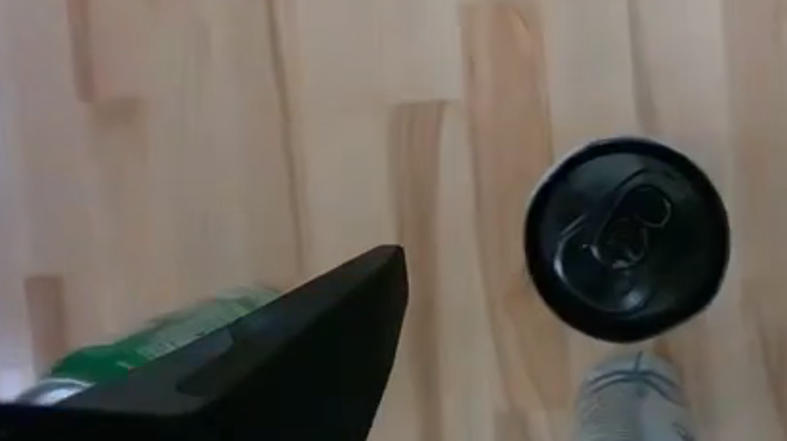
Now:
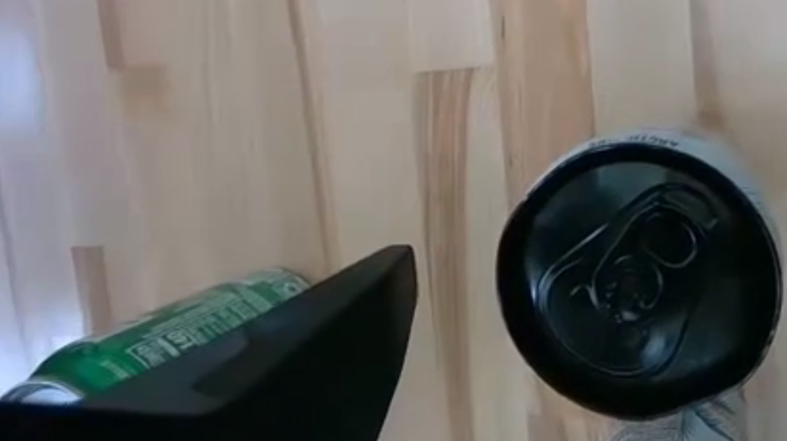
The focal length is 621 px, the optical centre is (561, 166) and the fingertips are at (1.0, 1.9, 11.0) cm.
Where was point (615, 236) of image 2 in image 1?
[611, 206]
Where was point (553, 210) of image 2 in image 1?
[564, 189]
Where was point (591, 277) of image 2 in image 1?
[594, 237]
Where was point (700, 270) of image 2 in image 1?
[672, 229]
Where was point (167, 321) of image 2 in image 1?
[167, 328]
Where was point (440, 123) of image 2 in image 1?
[414, 148]
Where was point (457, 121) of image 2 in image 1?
[430, 146]
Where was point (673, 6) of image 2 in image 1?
[617, 49]
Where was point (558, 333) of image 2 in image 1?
[568, 281]
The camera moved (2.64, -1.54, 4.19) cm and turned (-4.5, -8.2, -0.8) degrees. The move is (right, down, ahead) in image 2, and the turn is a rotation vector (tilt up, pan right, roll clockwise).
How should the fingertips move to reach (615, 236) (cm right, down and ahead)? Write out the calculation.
Same point in image 1: (611, 206)
Lens distortion: small
Corrected for the turn = (611, 206) rotated by (4.5, 8.2, 0.8) degrees = (702, 159)
Shift in x = 702 − 615 = 87 px
Pixels from centre = 702 − 561 = 141 px
Depth = (focal length × move right − pixels from centre × move ahead) / shift = (621 × 2.64 − 141 × 4.19) / 87 = (1639.44 − 590.79) / 87 = 1048.65 / 87 = 12.1 cm
Right of the camera = (x − centre x) × depth / focal length = (615 − 561) × 12.1 / 621 = 1.1 cm
Down from the camera = (y − centre y) × depth / focal length = (236 − 166) × 12.1 / 621 = 1.4 cm
Offset = (right, down, depth) − fingertips = (1.1, 1.4, 12.1) − (1.0, 1.9, 11.0) = (0.1, -0.5, 1.1) cm
Between the fingers? maybe
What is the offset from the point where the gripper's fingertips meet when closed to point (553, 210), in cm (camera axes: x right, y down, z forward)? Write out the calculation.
Same point in image 1: (564, 189)
Lens distortion: small
Corrected for the turn = (564, 189) rotated by (4.5, 8.2, 0.8) degrees = (654, 141)
Shift in x = 654 − 553 = 101 px
Pixels from centre = 654 − 561 = 93 px
Depth = (focal length × move right − pixels from centre × move ahead) / shift = (621 × 2.64 − 93 × 4.19) / 101 = (1639.44 − 389.67) / 101 = 1249.77 / 101 = 12.4 cm
Right of the camera = (x − centre x) × depth / focal length = (553 − 561) × 12.4 / 621 = -0.2 cm
Down from the camera = (y − centre y) × depth / focal length = (210 − 166) × 12.4 / 621 = 0.9 cm
Offset = (right, down, depth) − fingertips = (-0.2, 0.9, 12.4) − (1.0, 1.9, 11.0) = (-1.2, -1.0, 1.4) cm
Between the fingers? no
